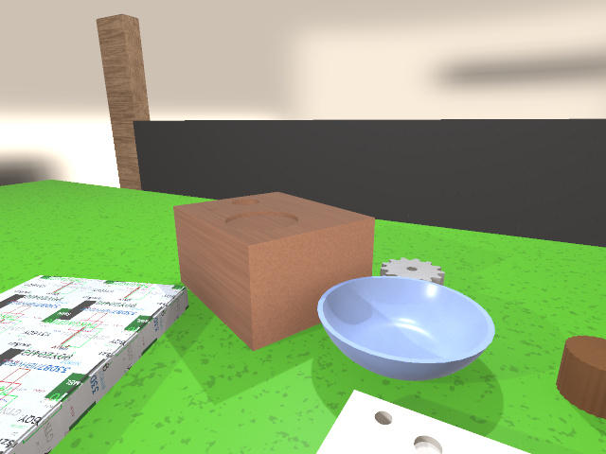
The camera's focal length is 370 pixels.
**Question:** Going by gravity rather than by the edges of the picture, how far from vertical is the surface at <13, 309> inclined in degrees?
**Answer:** 90°

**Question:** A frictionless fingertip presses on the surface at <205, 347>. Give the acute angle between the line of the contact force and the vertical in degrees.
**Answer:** 0°

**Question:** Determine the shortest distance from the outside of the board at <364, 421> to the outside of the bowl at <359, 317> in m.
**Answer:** 0.015 metres

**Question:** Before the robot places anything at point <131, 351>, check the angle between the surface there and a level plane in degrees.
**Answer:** 90°

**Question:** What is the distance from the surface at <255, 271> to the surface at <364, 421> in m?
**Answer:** 0.095 metres

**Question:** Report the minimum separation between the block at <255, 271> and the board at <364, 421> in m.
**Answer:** 0.072 metres

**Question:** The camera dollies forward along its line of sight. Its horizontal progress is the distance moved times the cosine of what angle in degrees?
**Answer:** 16°

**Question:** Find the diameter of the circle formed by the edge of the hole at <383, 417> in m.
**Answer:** 0.007 metres

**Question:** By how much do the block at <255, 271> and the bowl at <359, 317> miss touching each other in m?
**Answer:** 0.005 metres

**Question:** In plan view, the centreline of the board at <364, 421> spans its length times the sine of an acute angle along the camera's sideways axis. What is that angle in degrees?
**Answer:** 61°

